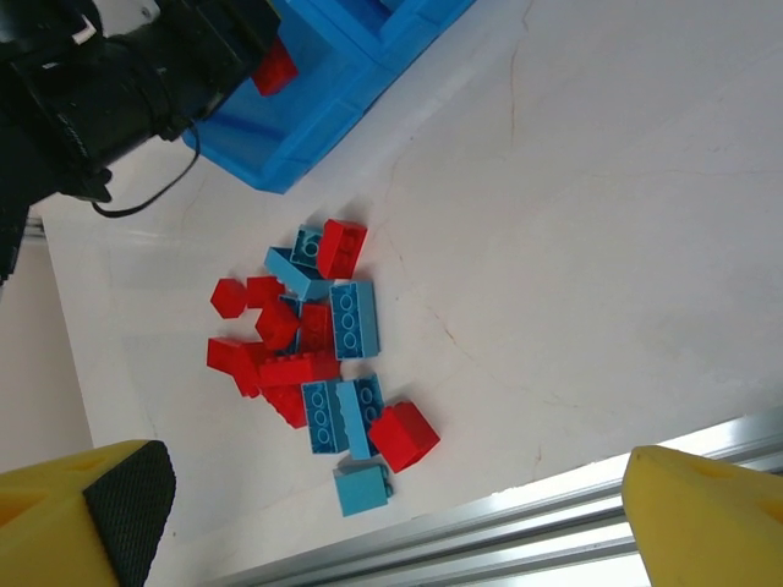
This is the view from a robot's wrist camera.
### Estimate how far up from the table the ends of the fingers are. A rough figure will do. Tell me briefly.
The tips are 0.25m up.

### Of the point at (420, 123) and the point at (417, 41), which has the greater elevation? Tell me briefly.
It's the point at (417, 41).

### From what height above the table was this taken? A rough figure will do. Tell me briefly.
The camera is at 0.32m.

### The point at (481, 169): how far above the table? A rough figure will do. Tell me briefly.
Its height is 0.00m.

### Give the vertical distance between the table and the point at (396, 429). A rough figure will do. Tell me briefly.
It's 0.03m up.

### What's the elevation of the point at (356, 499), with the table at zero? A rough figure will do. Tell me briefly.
Its height is 0.03m.

